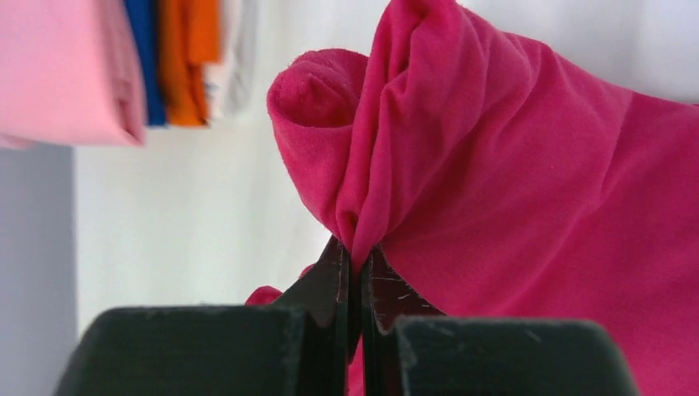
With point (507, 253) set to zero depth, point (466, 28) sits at -5 cm.
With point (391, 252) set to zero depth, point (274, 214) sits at 12 cm.
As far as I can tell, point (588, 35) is 16 cm from the camera.
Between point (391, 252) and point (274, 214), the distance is 14 cm.
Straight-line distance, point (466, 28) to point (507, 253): 9 cm.
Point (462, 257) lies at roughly 15 cm from the camera.
